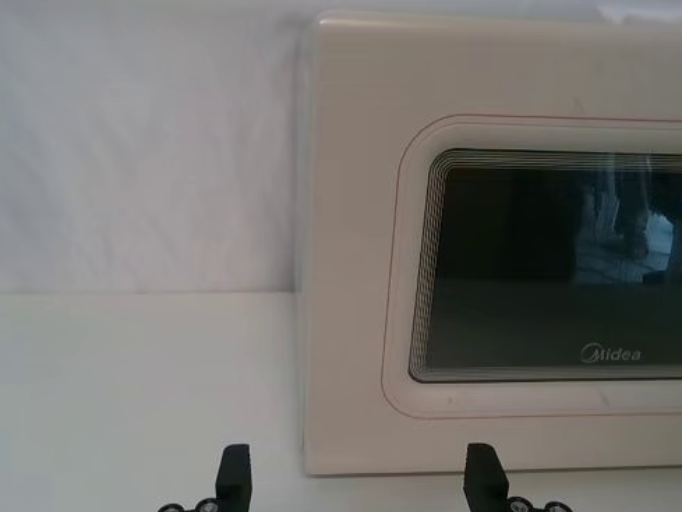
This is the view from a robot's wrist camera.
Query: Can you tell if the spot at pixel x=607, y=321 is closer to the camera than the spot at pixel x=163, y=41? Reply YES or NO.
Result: YES
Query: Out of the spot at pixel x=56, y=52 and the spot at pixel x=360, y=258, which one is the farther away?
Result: spot at pixel x=56, y=52
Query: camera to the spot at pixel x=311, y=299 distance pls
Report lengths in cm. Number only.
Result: 26.7
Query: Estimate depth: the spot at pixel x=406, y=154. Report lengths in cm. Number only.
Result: 24.4
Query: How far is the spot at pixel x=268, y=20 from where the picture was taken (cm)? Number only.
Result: 48.0
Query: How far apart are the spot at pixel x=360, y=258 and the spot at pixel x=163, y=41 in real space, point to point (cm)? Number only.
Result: 32.6
